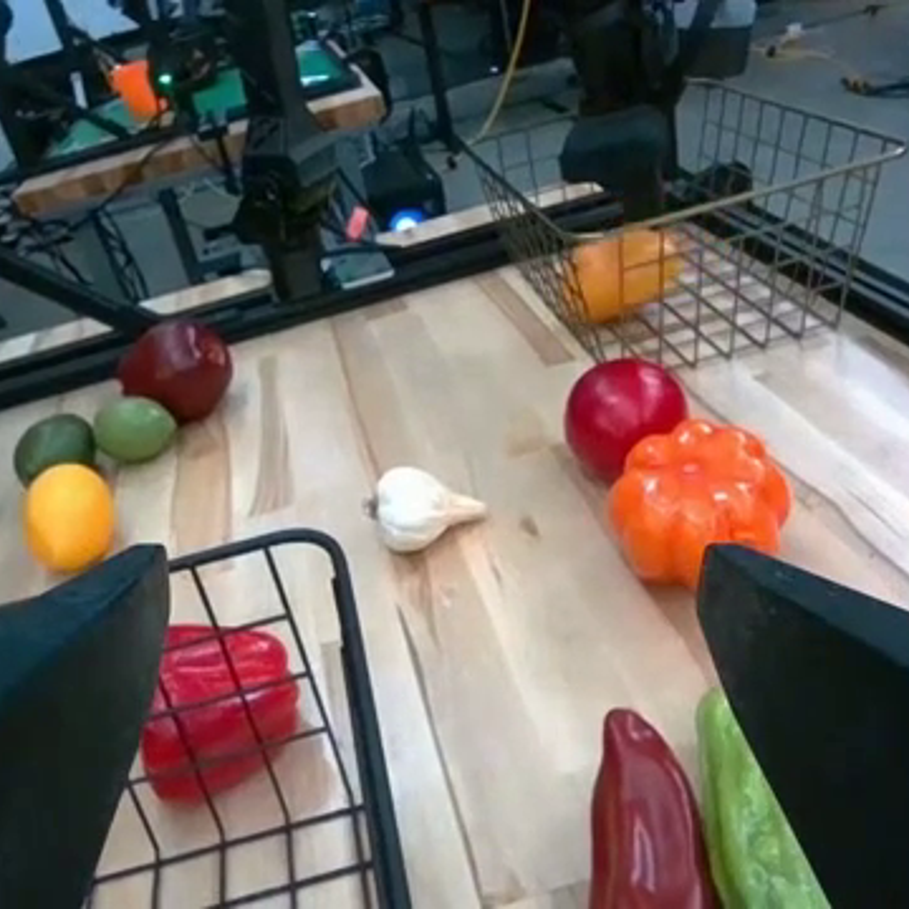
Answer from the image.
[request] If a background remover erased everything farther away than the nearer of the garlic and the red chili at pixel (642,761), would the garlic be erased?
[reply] yes
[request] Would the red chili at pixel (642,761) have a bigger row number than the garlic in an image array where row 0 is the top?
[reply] yes
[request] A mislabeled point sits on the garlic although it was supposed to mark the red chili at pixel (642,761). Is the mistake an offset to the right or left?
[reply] left
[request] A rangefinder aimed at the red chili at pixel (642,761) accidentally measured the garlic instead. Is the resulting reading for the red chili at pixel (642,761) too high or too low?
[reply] too high
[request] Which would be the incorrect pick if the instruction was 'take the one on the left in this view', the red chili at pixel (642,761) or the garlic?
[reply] the red chili
